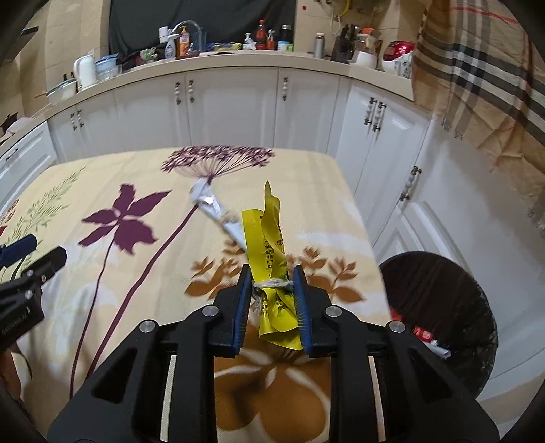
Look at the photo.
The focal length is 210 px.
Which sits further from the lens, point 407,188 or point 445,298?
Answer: Point 407,188 is further.
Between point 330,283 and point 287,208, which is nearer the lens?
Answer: Point 330,283.
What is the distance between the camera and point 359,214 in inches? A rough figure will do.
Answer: I'd say 9 inches.
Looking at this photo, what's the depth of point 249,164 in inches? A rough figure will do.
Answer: I'd say 11 inches.
